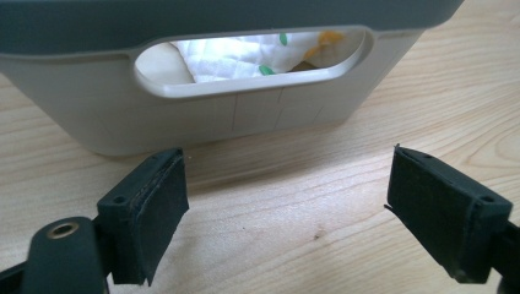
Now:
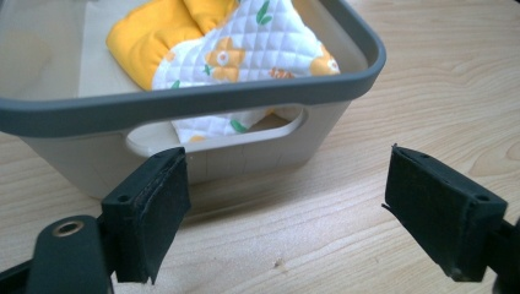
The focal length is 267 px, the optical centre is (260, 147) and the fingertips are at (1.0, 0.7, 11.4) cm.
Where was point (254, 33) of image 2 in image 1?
out of view
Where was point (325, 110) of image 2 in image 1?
[392, 43]
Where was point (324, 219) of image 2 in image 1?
[369, 186]
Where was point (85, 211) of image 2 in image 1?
[89, 170]
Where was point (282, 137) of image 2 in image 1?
[333, 80]
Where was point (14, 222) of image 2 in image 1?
[6, 180]
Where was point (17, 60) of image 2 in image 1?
out of view
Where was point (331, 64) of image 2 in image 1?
out of view
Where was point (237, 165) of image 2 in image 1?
[269, 118]
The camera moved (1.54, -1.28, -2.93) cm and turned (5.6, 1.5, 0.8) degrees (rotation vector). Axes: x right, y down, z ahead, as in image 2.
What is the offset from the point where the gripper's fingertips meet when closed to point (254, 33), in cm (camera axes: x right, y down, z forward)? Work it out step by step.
Same point in image 1: out of view, so can't triangulate
Depth ≈ 17.0 cm
Right of the camera = (x - centre x) · depth / focal length = (254 - 260) · 17.0 / 267 = -0.4 cm
Down from the camera = (y - centre y) · depth / focal length = (33 - 147) · 17.0 / 267 = -7.3 cm
From the fingertips = (right, down, depth) - fingertips = (-0.4, -7.3, 17.0) - (1.0, 0.7, 11.4) = (-1.4, -8.0, 5.6) cm
Would the fingertips close on that exact spot? no
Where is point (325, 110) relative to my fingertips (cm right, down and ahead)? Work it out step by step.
Same point in image 1: (392, 43)
Lens distortion: small
With the camera's turn undone = (392, 43) rotated by (-5.6, -1.5, -0.8) degrees = (378, 71)
Shift in x = 378 - 325 = 53 px
Pixels from centre = 378 - 260 = 118 px
Depth = (focal length · move right - pixels from centre · move ahead) / shift = (267 · 1.54 - 118 · (-2.93)) / 53 = (411.18 - (-345.74)) / 53 = 756.92 / 53 = 14.3 cm
Right of the camera = (x - centre x) · depth / focal length = (325 - 260) · 14.3 / 267 = 3.5 cm
Down from the camera = (y - centre y) · depth / focal length = (110 - 147) · 14.3 / 267 = -2.0 cm
From the fingertips = (right, down, depth) - fingertips = (3.5, -2.0, 14.3) - (1.0, 0.7, 11.4) = (2.5, -2.7, 2.9) cm
Would the fingertips close on that exact spot? no
